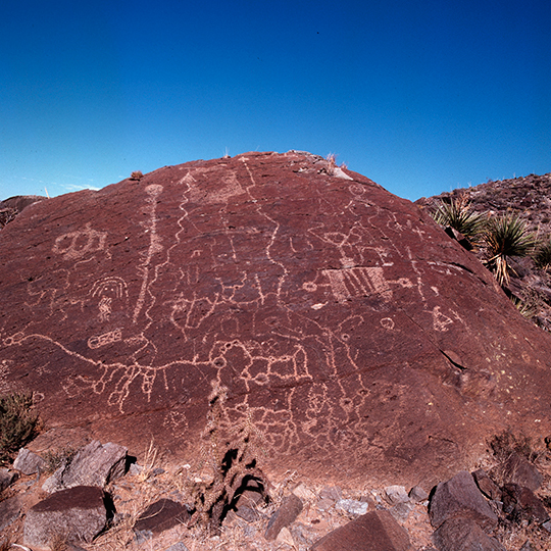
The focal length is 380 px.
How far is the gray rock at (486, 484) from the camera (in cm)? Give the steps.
Edge pixels: (474, 471), (500, 500)
True size ~ 31.3 cm
Size in the image = sqrt((500 - 474)**2 + (500 - 471)**2) = 39 px
Depth = focal length * true size / size in the image = 380 * 31.3 / 39 = 305.0 cm
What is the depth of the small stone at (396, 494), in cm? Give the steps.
Edge pixels: (387, 497), (407, 492)
True size ~ 16.8 cm
Size in the image = sqrt((407 - 387)**2 + (497 - 492)**2) = 21 px
Depth = focal length * true size / size in the image = 380 * 16.8 / 21 = 304.0 cm
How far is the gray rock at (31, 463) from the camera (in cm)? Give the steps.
Edge pixels: (17, 455), (43, 469)
True size ~ 25.2 cm
Size in the image = sqrt((43 - 17)**2 + (469 - 455)**2) = 30 px
Depth = focal length * true size / size in the image = 380 * 25.2 / 30 = 319.2 cm
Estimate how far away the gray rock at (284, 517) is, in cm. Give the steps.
Edge pixels: (298, 497), (266, 539)
True size ~ 39.8 cm
Size in the image = sqrt((298 - 266)**2 + (539 - 497)**2) = 53 px
Depth = focal length * true size / size in the image = 380 * 39.8 / 53 = 285.4 cm
